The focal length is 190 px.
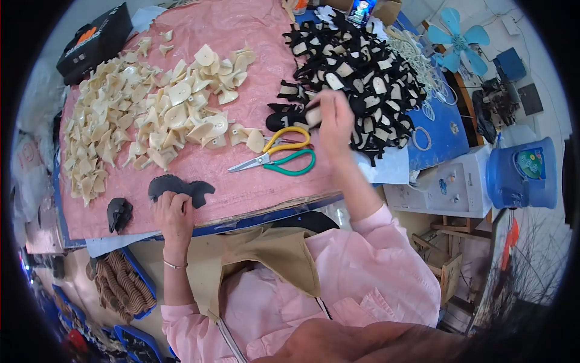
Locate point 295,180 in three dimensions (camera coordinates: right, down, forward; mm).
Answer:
(3, -3, 414)

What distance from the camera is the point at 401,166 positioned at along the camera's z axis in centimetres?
46.3

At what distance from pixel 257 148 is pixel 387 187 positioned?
0.976m

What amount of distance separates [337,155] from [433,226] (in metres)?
1.521

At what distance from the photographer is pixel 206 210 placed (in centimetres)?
37.9

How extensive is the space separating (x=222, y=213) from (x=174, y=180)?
5.06 inches

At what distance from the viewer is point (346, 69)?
0.351 metres

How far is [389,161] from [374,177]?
7.0 cm

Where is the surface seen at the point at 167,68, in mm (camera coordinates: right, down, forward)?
(-352, -317, 355)

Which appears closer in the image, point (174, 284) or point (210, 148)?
point (174, 284)

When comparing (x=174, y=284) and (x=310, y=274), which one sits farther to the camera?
(x=174, y=284)

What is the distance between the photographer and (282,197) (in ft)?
1.340

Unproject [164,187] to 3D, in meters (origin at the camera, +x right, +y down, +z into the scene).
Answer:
(-0.270, 0.013, 0.317)

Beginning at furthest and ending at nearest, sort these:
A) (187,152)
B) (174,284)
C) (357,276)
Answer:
1. (187,152)
2. (174,284)
3. (357,276)

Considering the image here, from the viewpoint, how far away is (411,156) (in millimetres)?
472

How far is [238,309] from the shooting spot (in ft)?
0.693

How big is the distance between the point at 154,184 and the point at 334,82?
444 millimetres

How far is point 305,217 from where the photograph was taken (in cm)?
50.8

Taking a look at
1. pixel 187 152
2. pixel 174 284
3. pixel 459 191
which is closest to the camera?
pixel 174 284

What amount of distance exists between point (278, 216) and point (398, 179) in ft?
1.142

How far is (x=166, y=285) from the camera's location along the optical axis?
0.880 ft

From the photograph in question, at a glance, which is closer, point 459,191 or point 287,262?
point 287,262

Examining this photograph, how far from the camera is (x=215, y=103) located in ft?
1.289
